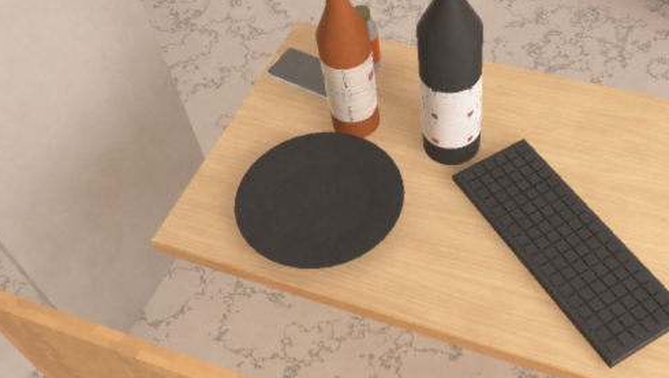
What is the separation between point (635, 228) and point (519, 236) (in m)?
0.166

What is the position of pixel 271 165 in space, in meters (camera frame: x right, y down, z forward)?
(-0.096, -0.035, 1.217)

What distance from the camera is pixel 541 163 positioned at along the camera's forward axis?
114.8cm

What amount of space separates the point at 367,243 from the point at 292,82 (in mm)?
356

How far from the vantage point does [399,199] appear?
1142 mm

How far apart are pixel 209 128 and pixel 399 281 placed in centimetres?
126.1

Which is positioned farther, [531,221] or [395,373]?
[395,373]

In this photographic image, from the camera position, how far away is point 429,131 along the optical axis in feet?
3.782

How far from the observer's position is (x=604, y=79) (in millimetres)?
2155

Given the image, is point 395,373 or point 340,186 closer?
point 340,186

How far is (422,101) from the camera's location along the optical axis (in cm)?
112.2

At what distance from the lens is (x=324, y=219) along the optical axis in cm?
115.3

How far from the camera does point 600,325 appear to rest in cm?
98.0

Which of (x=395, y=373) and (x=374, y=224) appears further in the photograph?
(x=395, y=373)

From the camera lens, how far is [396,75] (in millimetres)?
1319

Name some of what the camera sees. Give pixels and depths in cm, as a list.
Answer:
- keyboard [571, 253]: 104.9 cm
- plate [318, 199]: 117.6 cm
- bottle [346, 57]: 110.9 cm

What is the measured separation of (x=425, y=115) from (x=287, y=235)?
26.2 cm

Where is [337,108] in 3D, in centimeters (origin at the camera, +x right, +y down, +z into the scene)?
(0.5, -12.1, 119.9)
